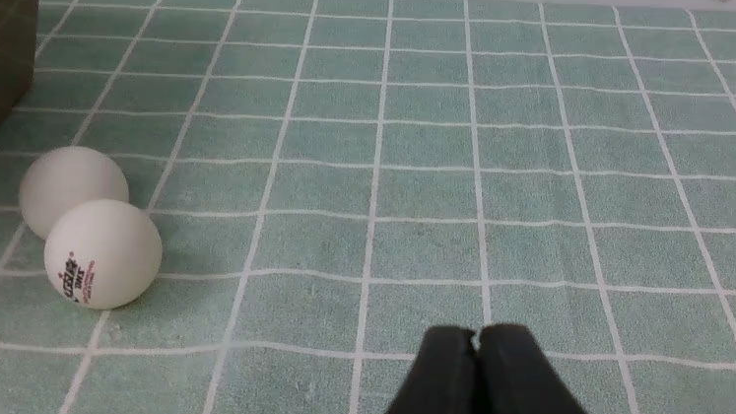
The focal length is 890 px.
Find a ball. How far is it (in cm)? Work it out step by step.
Location: (102, 246)
Endpoints: (103, 199), (103, 309)
Size in the image = 309 - 199 = 110 px
Real size ≈ 4.0 cm
Distance = focal length * real size / size in the image = 890 * 4.0 / 110 = 32.4 cm
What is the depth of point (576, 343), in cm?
33.9
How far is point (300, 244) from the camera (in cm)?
37.6
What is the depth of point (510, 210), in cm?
40.5
